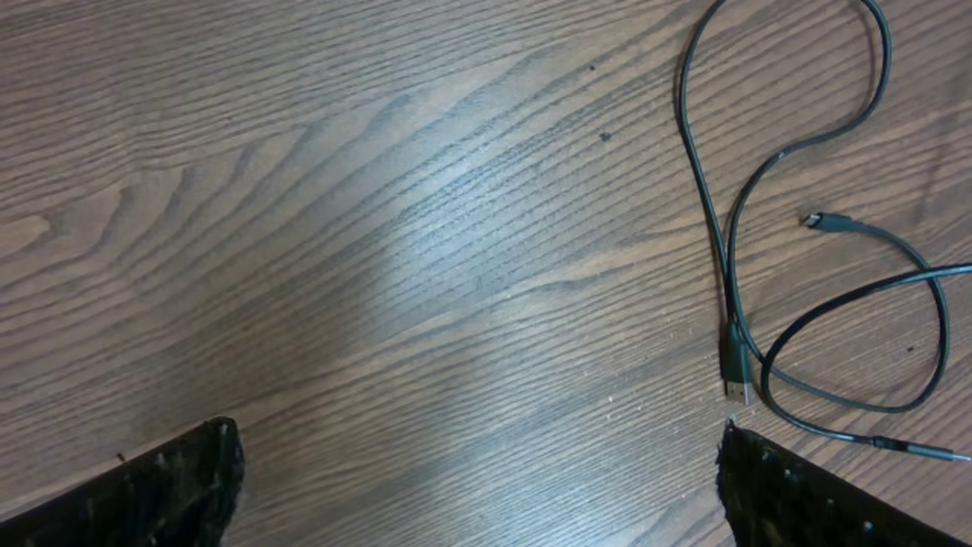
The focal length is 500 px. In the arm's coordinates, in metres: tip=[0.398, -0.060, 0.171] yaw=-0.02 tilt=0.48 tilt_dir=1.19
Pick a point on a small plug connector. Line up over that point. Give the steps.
Small plug connector: at (734, 354)
Spot straight below the gripper: (427, 334)
Gap right in the image ≈ 0.186 m
Gap up in the image ≈ -0.015 m
Image right, in the arm's axes = (cos(yaw), sin(yaw)) = (cos(-0.02), sin(-0.02)) = (1.000, -0.020)
Image up, in the arm's axes = (-sin(yaw), cos(yaw)) = (0.020, 1.000)
Move = gap right × image right + gap up × image up = 0.186 × (1.000, -0.020) + (-0.015) × (0.020, 1.000) = (0.186, -0.019) m
Goal = tip + move = (0.398, -0.060) + (0.186, -0.019) = (0.584, -0.079) m
Distance to move = √(0.186² + (-0.019)²) = 0.187 m
Lined up already (within 0.02 m)? 0.187 ≥ 0.02, so no
